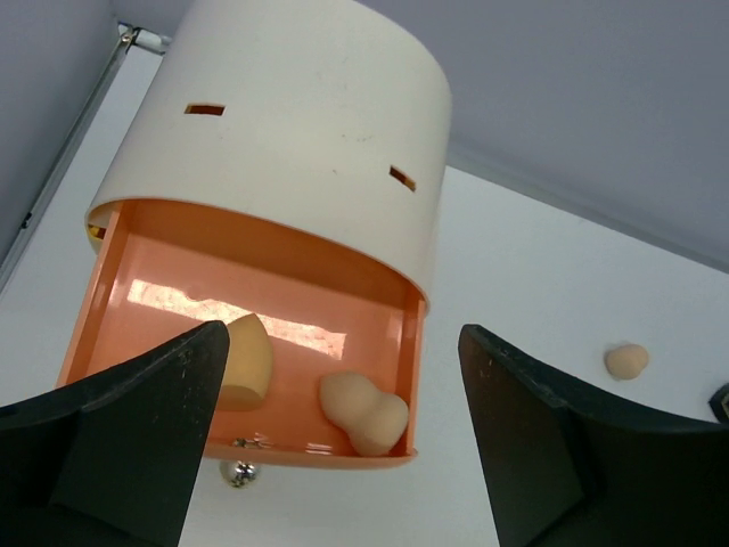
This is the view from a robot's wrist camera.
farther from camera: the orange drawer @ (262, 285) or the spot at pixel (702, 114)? the spot at pixel (702, 114)
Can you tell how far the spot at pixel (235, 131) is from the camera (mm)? around 224 mm
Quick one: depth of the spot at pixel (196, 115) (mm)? around 229 mm
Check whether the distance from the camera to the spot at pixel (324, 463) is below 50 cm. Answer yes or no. yes
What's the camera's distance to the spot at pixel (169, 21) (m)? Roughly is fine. around 0.50 m
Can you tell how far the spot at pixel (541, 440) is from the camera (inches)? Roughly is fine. around 3 in
